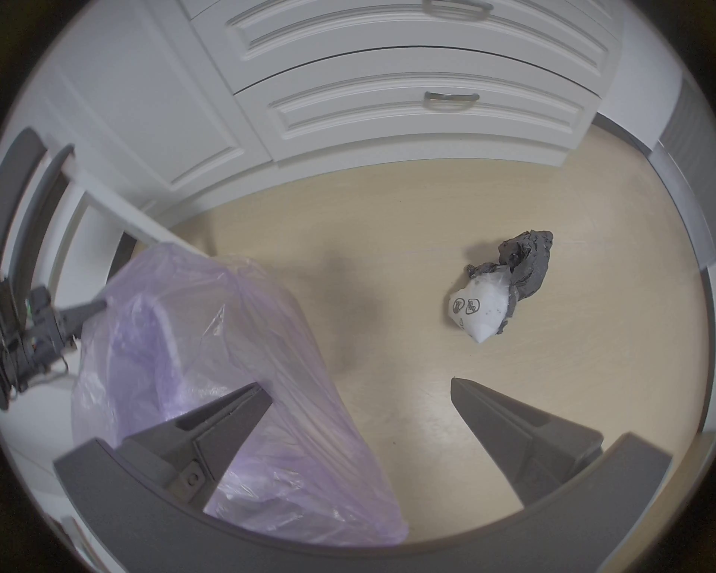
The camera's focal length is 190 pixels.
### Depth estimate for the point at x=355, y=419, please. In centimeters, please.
The camera is 27.0 centimeters from the point at x=355, y=419.

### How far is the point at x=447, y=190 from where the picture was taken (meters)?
I'd say 0.378 meters.

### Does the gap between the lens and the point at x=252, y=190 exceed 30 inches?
no

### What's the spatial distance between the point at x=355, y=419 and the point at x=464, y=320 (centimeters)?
I get 22.3 centimeters.

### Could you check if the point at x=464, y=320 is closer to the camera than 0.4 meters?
yes

